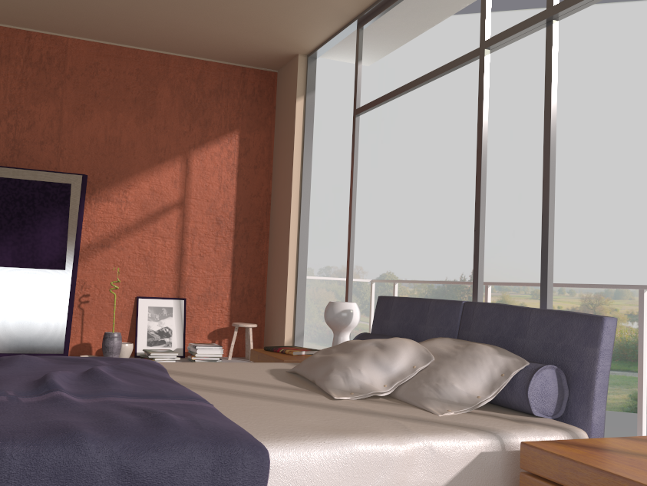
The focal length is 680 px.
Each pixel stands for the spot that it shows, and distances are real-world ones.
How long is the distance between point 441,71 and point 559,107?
1920cm

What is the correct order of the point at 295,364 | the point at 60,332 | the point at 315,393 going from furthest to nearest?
1. the point at 60,332
2. the point at 295,364
3. the point at 315,393

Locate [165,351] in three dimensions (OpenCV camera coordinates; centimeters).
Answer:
(-140, 96, 598)

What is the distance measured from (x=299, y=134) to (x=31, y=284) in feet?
8.83

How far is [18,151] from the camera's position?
19.3 ft

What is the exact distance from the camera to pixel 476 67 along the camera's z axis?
74.9ft

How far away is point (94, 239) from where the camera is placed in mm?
6109

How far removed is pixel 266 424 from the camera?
205cm

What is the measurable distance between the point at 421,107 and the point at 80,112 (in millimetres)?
18312

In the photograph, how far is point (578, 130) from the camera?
21.8 m

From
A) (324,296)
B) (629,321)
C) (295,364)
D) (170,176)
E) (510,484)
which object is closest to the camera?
(510,484)

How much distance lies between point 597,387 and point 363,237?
21054 mm

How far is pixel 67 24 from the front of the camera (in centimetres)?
583

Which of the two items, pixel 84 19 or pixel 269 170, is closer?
pixel 84 19

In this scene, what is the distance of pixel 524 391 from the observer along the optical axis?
8.02ft

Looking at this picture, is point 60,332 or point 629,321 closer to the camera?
point 60,332

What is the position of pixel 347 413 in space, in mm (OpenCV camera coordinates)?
(80, 577, 2317)

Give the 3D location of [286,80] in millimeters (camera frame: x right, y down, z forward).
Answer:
(-361, -1589, 6622)

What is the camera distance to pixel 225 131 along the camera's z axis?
6.65m

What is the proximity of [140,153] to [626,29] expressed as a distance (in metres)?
19.9

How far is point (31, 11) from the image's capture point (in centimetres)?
556

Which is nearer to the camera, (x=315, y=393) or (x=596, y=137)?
(x=315, y=393)

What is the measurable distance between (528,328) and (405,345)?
492 millimetres
